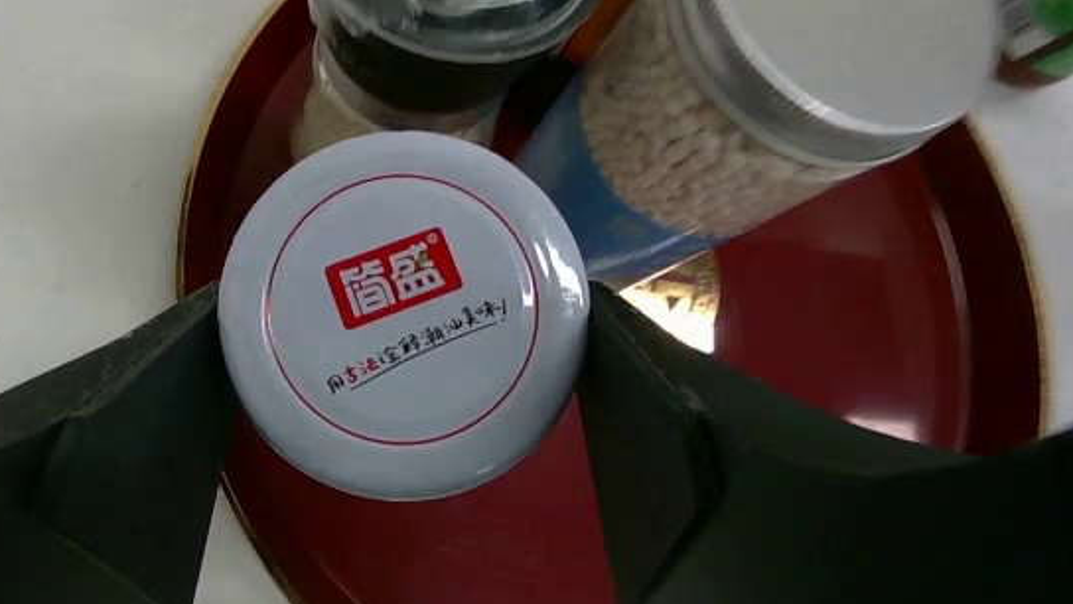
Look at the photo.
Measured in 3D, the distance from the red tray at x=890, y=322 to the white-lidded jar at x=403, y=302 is 0.24 metres.
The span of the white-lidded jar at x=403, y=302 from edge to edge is 0.06 metres.
